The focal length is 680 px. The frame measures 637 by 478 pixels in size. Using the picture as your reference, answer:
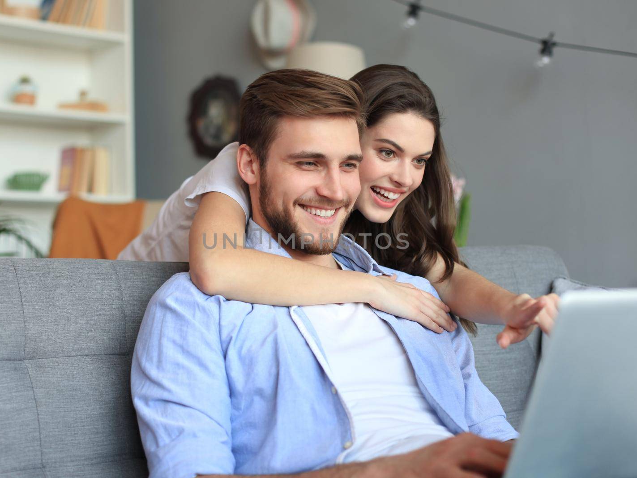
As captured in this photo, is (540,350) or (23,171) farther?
(23,171)

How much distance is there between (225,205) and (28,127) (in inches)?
123

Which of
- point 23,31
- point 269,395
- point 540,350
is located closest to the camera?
point 269,395

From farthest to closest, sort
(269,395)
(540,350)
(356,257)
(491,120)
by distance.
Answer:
(491,120) → (540,350) → (356,257) → (269,395)

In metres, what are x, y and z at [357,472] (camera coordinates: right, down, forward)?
(0.05, 0.31, 0.90)

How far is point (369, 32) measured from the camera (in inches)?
122

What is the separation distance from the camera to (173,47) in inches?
163

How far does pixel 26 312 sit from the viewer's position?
3.71 ft

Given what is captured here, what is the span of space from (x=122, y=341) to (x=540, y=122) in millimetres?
1826

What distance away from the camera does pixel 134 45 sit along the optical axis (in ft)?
14.6

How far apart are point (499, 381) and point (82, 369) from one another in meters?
1.03

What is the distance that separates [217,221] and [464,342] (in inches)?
22.0

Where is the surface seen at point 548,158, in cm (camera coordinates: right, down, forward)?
(83, -29, 247)

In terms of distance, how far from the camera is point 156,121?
4253 millimetres

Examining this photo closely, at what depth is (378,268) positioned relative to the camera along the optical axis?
1447 mm

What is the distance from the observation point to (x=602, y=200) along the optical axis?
2345 mm

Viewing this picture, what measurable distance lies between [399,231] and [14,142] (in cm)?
308

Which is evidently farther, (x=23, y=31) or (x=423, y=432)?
(x=23, y=31)

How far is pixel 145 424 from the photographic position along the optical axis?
3.36 feet

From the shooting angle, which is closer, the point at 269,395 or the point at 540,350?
the point at 269,395

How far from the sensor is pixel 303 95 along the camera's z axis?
1.25 m

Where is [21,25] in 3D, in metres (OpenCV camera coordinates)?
(-1.59, -1.15, 3.62)

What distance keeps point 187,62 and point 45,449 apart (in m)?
3.29
